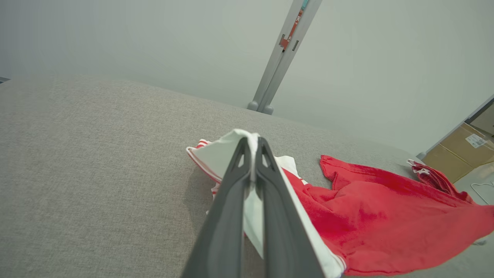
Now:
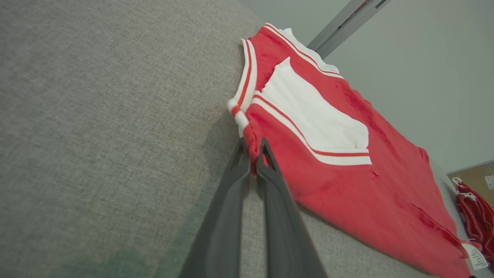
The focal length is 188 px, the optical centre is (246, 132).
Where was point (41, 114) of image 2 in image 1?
[60, 233]
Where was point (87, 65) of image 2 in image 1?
[79, 195]
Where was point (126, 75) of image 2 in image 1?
[102, 192]
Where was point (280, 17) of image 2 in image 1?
[225, 81]
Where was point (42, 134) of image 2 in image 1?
[63, 244]
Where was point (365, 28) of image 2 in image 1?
[292, 67]
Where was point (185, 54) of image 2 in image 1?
[138, 162]
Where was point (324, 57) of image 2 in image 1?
[272, 96]
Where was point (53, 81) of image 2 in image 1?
[63, 212]
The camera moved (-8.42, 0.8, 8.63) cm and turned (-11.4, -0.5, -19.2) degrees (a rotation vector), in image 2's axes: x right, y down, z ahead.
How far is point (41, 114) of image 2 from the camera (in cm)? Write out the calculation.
In image 1: (60, 233)
Lens distortion: too large to triangulate
Depth ≈ 8.9 cm
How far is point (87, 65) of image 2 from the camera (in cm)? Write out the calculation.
In image 1: (79, 195)
Lens distortion: too large to triangulate
Depth ≈ 11.1 cm
